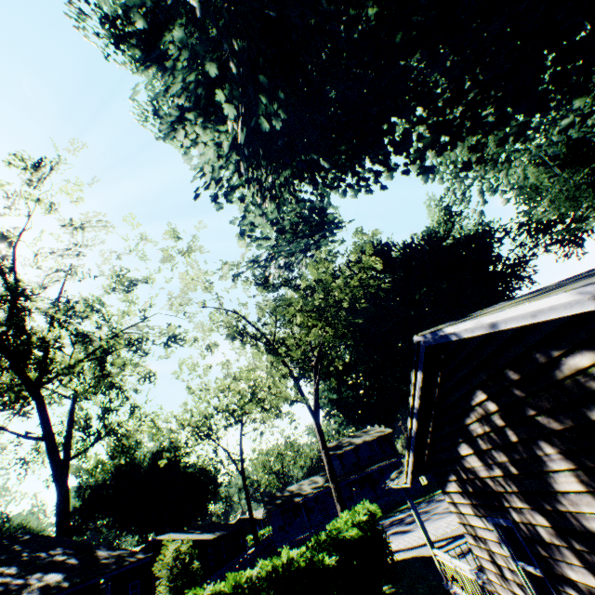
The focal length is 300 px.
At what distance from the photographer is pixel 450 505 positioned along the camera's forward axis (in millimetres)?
7996

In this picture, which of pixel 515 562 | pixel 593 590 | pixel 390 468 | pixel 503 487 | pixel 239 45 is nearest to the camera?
pixel 239 45

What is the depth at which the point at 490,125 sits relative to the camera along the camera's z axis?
6246 mm

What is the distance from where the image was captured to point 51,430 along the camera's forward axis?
596 inches

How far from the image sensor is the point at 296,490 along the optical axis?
44531 mm

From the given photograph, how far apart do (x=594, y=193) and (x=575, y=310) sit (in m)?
29.9

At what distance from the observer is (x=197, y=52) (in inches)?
124

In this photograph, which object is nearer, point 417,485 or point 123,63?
point 123,63

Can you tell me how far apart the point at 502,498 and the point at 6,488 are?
10318cm

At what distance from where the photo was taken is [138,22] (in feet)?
10.3

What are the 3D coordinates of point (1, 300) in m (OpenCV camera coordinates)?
(-13.99, 0.15, 14.05)

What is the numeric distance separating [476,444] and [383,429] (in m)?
45.4

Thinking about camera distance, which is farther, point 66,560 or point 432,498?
point 432,498

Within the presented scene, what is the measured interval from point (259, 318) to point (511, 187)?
17.1 meters

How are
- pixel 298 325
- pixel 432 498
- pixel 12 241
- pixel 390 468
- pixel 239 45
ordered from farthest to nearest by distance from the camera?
pixel 390 468
pixel 432 498
pixel 298 325
pixel 12 241
pixel 239 45

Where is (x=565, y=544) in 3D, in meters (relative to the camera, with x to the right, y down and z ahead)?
(3.90, 3.58, 4.32)

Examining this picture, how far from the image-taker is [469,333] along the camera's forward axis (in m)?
4.02

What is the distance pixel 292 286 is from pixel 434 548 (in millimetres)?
16433

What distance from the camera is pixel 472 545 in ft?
24.5

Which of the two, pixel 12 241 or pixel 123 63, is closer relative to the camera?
pixel 123 63

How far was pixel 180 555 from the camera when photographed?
19969mm

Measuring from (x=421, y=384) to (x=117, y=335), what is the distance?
16300 millimetres

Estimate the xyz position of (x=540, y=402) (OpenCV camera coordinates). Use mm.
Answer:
(3194, 1374, 3908)
